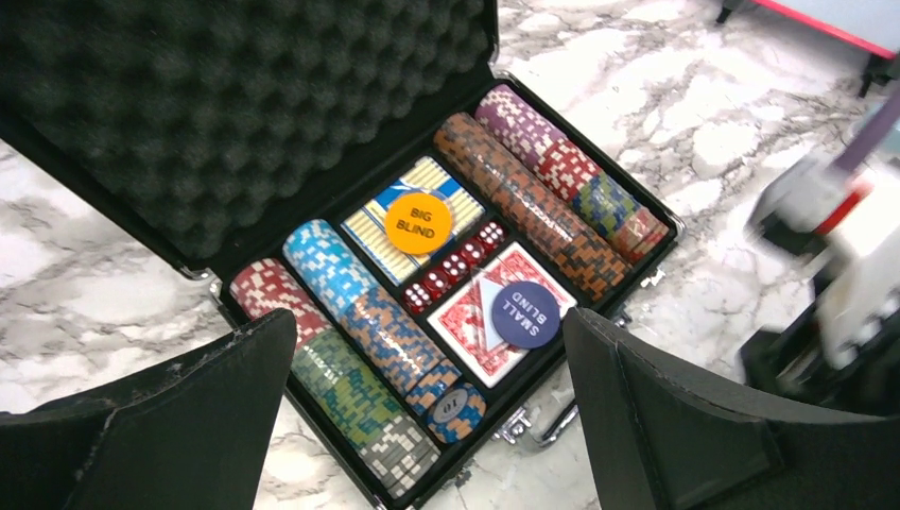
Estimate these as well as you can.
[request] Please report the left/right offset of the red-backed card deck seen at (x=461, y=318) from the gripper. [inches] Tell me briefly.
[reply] 0.5 inches to the right or so.
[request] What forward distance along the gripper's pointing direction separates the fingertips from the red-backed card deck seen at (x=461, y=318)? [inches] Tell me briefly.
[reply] Approx. 3.8 inches.
